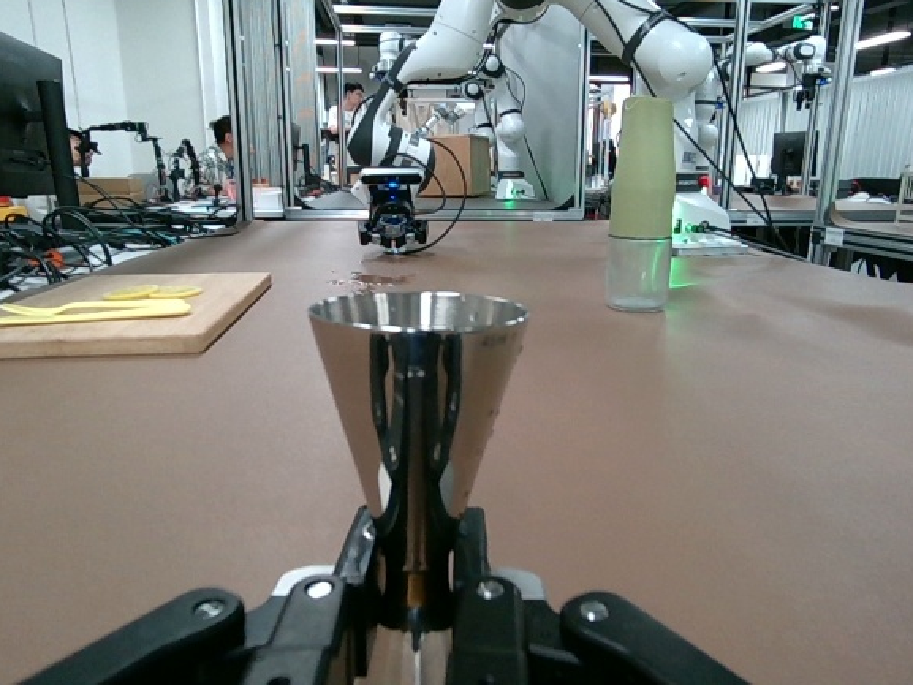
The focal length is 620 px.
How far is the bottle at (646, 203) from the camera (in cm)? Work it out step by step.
Actual span ≈ 6.6 cm
Edge pixels: (610, 202), (670, 205)
Span in pixels = √((670 − 610)² + (205 − 202)²) = 60 px
Distance from the camera = focal length × actual span / span in pixels = 620 × 6.6 / 60 = 68.2 cm
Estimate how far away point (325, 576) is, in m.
0.123
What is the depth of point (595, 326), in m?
0.626
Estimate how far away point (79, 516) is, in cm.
27.8
